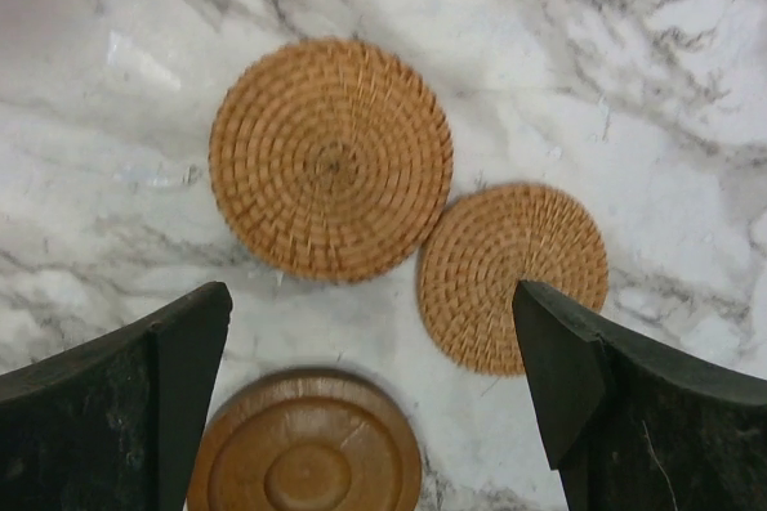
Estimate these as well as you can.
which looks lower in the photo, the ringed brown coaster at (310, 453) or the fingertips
In the photo, the ringed brown coaster at (310, 453) appears lower than the fingertips.
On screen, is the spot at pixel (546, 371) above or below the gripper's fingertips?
In the frame, the spot at pixel (546, 371) is below the gripper's fingertips.
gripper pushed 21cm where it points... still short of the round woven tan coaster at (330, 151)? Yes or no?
no
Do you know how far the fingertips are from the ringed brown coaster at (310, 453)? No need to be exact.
Distance from the claw tips to the ringed brown coaster at (310, 453) is estimated at 13cm.
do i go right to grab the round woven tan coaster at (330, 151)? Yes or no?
no
